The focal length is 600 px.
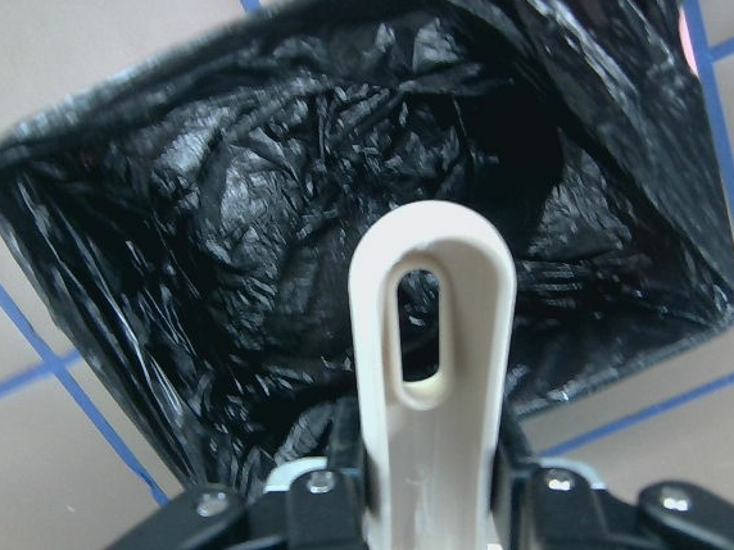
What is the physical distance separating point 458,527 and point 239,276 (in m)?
0.265

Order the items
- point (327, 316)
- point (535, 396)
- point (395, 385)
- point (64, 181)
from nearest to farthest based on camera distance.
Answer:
point (395, 385), point (64, 181), point (535, 396), point (327, 316)

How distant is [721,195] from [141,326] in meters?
0.309

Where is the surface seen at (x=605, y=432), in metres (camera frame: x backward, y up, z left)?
(-0.470, -0.125, -0.189)

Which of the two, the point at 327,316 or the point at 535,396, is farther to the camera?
the point at 327,316

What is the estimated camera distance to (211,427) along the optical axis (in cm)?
34.9

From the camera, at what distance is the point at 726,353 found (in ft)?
1.467

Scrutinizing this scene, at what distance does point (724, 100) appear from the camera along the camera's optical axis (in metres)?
0.376

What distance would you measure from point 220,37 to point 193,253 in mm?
145

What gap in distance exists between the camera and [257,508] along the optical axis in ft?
0.362

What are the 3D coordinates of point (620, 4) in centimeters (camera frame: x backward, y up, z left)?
(-25.3, 11.6, -10.8)

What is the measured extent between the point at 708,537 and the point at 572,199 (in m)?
0.304

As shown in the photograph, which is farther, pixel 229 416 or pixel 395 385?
pixel 229 416

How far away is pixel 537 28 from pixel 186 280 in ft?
0.804

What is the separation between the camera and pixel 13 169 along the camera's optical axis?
0.286m

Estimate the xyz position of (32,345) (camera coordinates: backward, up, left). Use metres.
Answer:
(-0.421, -0.049, 0.232)

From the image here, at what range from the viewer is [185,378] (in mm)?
342

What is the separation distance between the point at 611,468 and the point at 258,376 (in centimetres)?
29.6

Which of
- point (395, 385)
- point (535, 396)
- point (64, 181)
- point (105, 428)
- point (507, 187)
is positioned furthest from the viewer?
point (105, 428)

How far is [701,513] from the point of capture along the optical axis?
0.315 feet

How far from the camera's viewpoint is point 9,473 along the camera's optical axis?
460 millimetres

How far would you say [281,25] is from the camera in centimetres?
28.0
